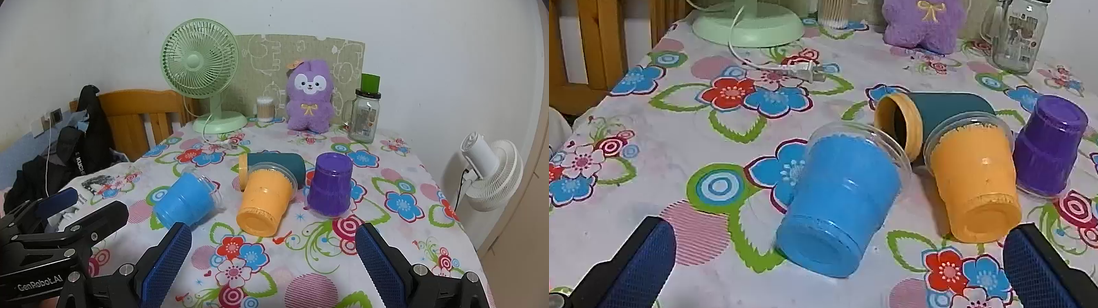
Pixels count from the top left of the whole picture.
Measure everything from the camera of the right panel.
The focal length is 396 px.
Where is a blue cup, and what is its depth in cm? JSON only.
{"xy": [843, 201], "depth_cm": 21.8}
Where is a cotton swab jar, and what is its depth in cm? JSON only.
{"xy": [836, 3], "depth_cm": 64.0}
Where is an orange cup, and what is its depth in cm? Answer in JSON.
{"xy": [974, 179], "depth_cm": 26.0}
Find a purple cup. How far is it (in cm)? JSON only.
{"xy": [1049, 143], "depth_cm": 30.6}
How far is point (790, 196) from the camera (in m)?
0.298
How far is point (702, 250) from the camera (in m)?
0.236
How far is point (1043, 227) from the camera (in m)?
0.292
